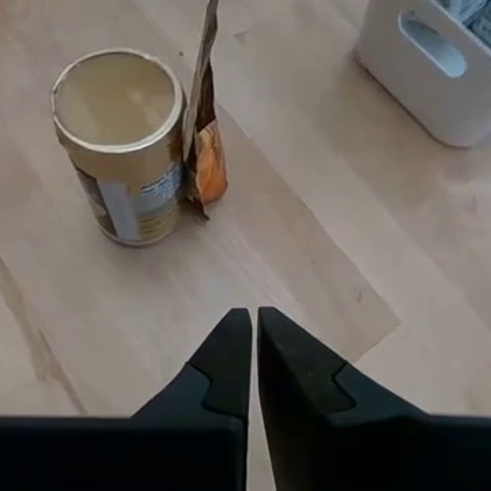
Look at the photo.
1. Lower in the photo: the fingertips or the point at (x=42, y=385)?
the point at (x=42, y=385)
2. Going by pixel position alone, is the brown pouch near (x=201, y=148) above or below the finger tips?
above
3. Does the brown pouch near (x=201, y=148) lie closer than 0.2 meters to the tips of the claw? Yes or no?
yes
